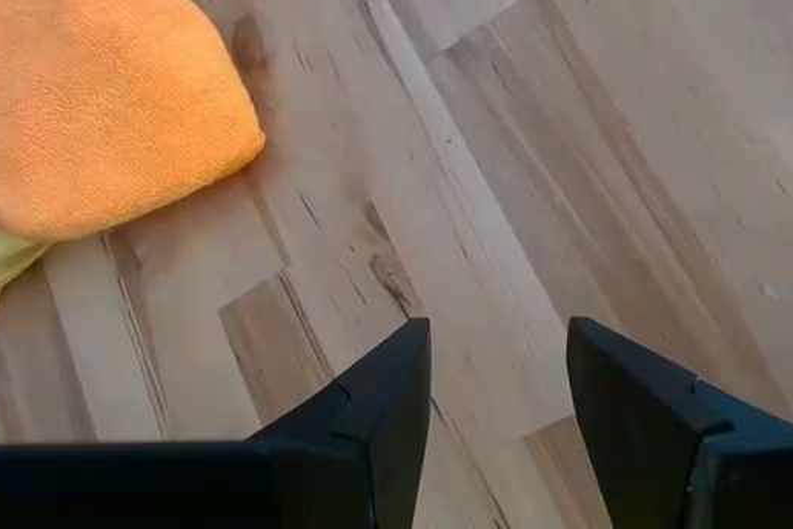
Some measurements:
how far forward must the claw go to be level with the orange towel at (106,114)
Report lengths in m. about 0.107 m
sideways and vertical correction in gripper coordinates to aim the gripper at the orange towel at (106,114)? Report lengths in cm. left: 15.1 cm and up: 3.9 cm
